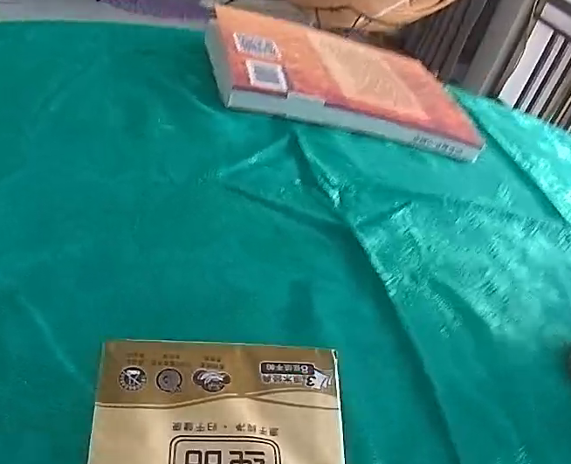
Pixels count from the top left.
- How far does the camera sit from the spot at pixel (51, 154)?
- It's roughly 0.261 meters from the lens.
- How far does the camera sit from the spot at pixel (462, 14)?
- It's roughly 2.430 meters from the lens.
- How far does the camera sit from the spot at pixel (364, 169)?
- It's roughly 0.342 meters from the lens.
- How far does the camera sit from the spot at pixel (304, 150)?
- It's roughly 0.334 meters from the lens.
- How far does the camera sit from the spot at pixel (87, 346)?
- It's roughly 0.176 meters from the lens.
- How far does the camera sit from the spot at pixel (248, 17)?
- It's roughly 0.435 meters from the lens.
